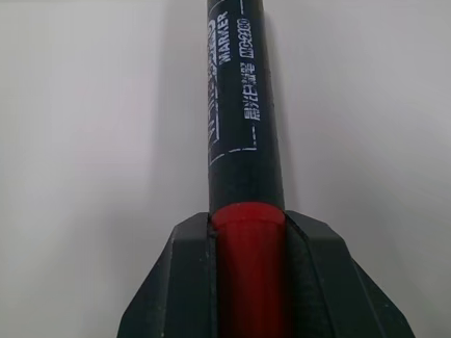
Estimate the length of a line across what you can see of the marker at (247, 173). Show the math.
Actual size ~ 1.6 cm
Opposite edges: (209, 176), (279, 172)
Size in pixels = sqrt((279 - 209)**2 + (176 - 172)**2) = 70 px
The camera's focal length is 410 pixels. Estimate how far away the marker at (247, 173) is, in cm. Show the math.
Depth = focal length * actual size / size in pixels = 410 * 1.6 / 70 = 9.4 cm
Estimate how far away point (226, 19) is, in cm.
11.7
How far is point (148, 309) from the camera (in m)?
0.065
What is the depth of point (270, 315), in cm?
7.5
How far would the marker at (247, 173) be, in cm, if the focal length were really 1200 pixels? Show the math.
Depth = focal length * actual size / size in pixels = 1200 * 1.6 / 70 = 27.4 cm
